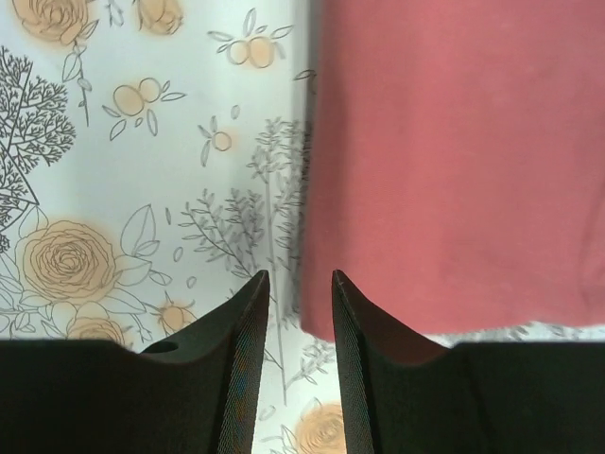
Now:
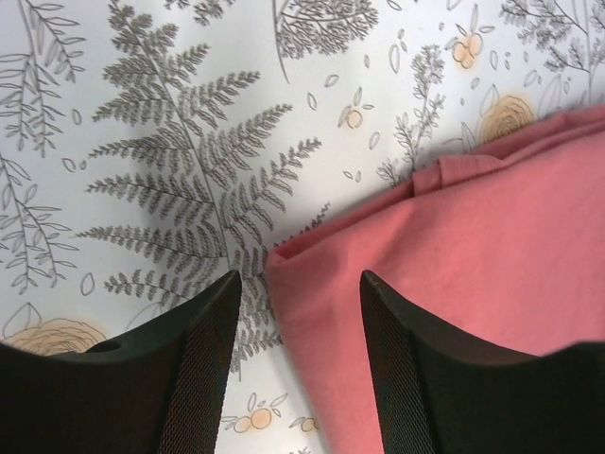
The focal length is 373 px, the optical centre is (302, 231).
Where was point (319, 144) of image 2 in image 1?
out of view
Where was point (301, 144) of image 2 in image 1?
out of view
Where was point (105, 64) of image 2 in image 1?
out of view
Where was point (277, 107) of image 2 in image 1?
out of view
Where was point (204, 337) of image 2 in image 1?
on the gripper
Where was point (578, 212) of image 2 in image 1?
out of view
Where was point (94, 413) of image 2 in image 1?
on the gripper
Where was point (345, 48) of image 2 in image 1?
out of view
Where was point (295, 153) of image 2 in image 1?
out of view
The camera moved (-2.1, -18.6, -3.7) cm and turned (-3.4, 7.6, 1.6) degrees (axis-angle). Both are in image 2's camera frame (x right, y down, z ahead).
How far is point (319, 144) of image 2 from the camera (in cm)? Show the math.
Match in image 1: out of view, so can't triangulate
Depth ≈ 16.2 cm
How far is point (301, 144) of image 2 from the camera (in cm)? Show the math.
Match in image 1: out of view, so can't triangulate
Depth ≈ 15.9 cm
